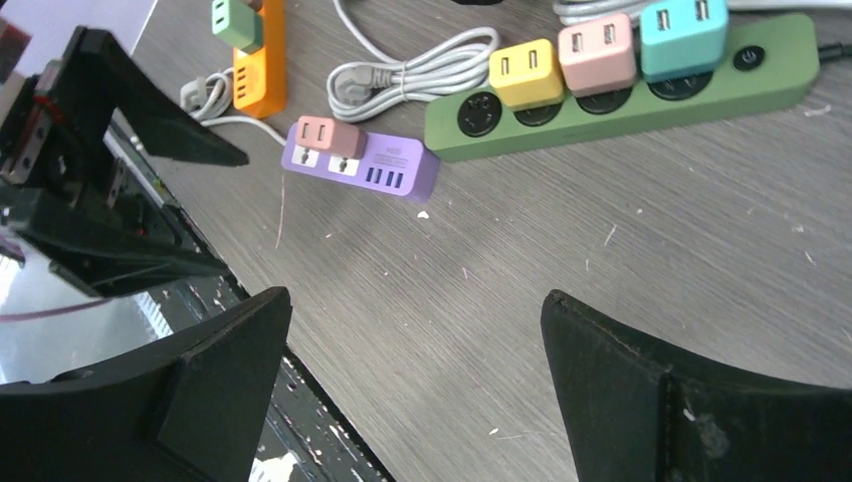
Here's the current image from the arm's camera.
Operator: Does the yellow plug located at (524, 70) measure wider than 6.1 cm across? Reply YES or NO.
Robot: NO
